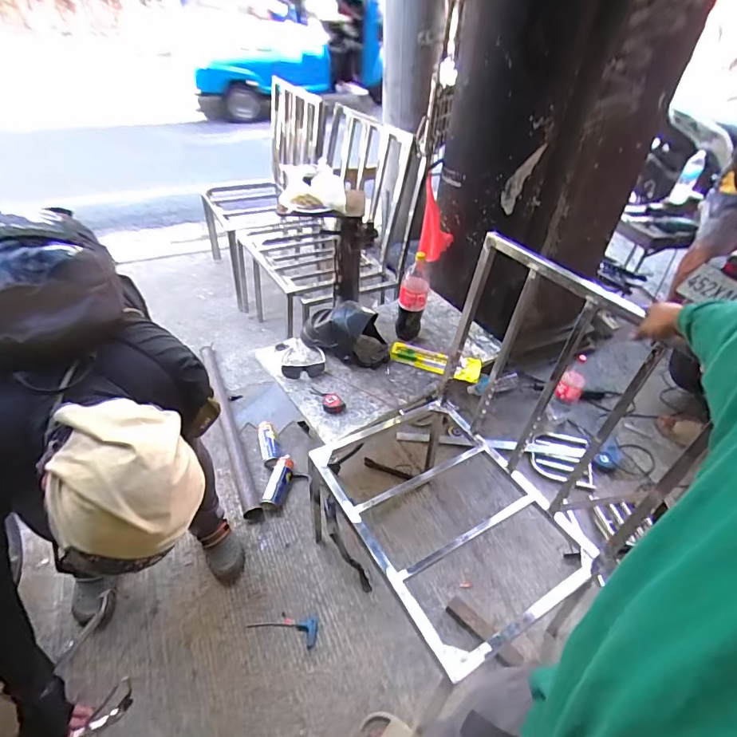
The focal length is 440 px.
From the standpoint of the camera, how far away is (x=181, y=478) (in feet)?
1.961

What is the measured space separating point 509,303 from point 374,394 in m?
1.083

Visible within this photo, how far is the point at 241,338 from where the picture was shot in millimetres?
2527

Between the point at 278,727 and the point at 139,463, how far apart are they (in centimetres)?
102.0

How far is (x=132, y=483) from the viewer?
55.8 cm

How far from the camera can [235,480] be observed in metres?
1.750

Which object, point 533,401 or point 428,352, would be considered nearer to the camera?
point 428,352

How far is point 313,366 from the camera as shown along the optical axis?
4.989ft

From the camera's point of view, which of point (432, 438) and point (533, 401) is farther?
point (533, 401)

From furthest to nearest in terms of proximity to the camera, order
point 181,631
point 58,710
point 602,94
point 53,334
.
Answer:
point 602,94
point 181,631
point 58,710
point 53,334

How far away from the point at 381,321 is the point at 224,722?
4.385ft

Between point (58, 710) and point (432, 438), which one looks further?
point (432, 438)

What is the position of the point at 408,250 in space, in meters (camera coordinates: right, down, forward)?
(0.223, -0.655, 2.457)

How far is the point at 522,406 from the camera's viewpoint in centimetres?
213.0

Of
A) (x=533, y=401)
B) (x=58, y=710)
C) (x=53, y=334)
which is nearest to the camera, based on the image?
(x=53, y=334)

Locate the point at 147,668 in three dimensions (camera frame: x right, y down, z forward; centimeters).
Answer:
(-62.6, 85.0, 125.7)

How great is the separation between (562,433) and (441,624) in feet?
3.573

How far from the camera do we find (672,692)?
23.1cm

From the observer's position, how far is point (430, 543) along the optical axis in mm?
1642

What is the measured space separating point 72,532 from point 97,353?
26.6cm

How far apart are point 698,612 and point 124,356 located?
0.757 meters

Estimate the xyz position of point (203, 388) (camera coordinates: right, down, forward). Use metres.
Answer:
(-0.303, 0.036, 0.818)

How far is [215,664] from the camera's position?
1277 millimetres
